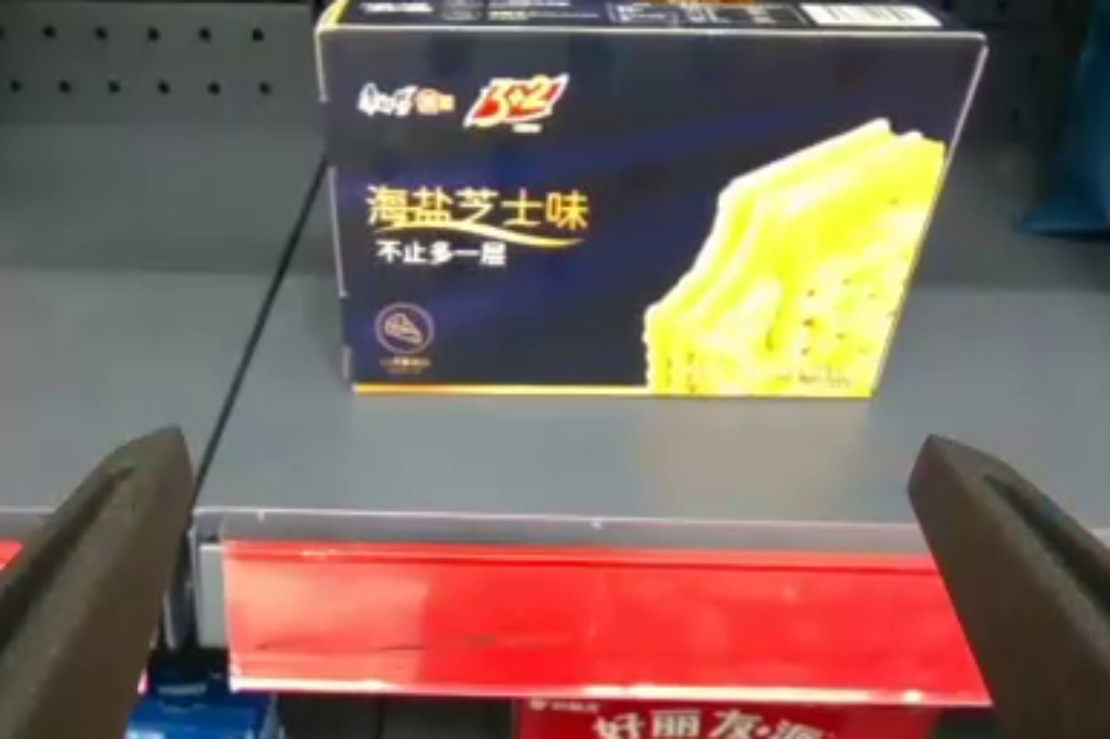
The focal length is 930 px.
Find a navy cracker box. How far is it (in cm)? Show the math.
Location: (639, 171)
Endpoints: (333, 193), (934, 200)
Apparent size = sqrt((934 - 333)^2 + (200 - 193)^2) = 601 px
Actual size ≈ 16.5 cm
Distance from the camera = focal length * actual size / apparent size = 930 * 16.5 / 601 = 25.5 cm
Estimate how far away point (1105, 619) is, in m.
0.09
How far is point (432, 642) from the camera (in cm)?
25.6
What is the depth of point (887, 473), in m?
0.27
